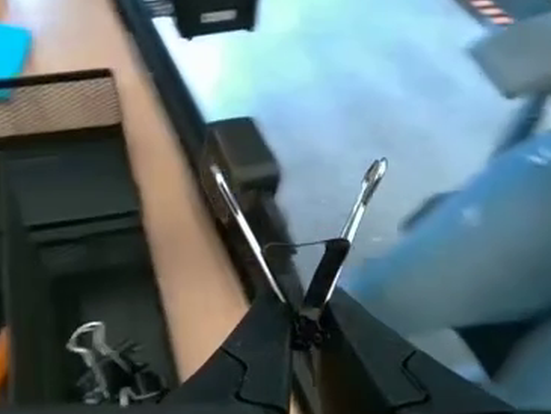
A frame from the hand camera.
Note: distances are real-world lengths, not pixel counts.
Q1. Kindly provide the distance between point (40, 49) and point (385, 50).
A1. 1446 mm

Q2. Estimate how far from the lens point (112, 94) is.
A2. 313 mm

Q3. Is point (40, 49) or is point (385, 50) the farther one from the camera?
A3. point (385, 50)

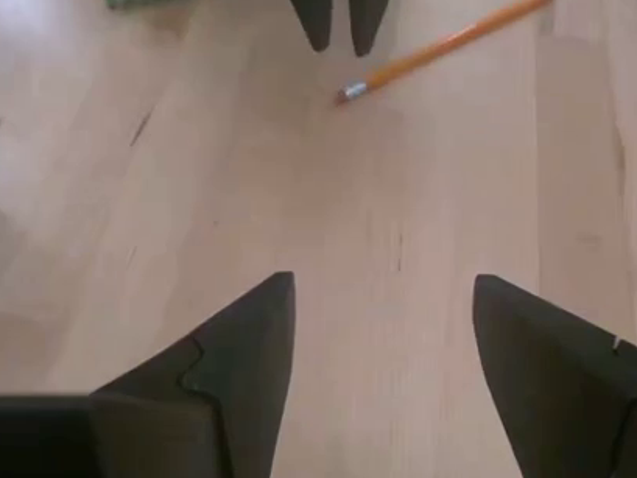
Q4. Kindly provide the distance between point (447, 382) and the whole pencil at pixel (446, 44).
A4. 217 mm

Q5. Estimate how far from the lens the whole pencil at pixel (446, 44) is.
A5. 328 mm

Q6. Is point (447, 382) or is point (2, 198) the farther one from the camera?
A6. point (2, 198)

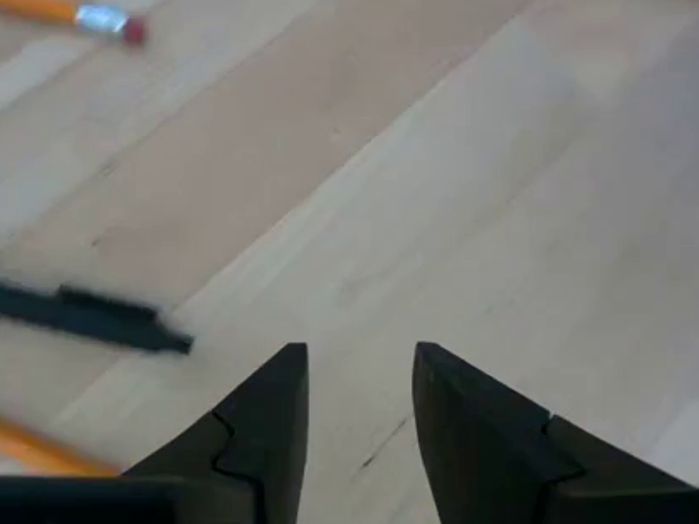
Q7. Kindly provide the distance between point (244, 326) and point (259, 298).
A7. 10 mm

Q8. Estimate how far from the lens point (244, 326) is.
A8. 165 mm

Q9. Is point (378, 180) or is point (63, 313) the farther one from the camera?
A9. point (378, 180)

